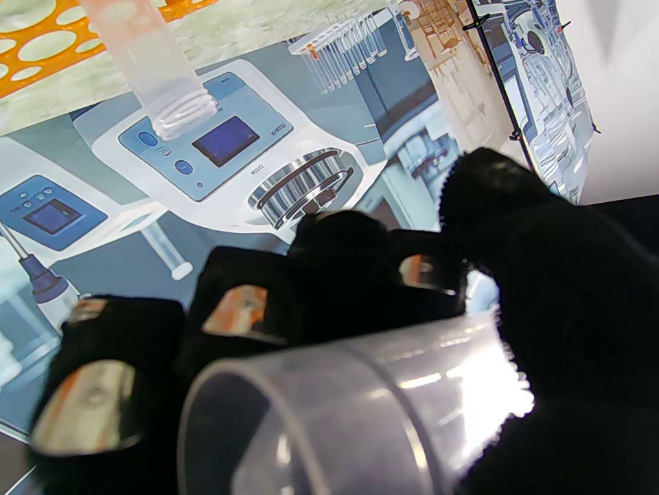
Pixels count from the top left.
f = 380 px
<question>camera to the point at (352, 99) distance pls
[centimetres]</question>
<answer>104.7</answer>
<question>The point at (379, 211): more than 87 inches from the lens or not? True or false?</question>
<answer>False</answer>
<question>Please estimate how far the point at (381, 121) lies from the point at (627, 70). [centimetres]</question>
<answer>276.1</answer>
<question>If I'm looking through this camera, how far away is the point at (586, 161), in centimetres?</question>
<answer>229.4</answer>
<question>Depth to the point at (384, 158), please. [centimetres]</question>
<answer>110.5</answer>
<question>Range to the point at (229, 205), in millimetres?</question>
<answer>685</answer>
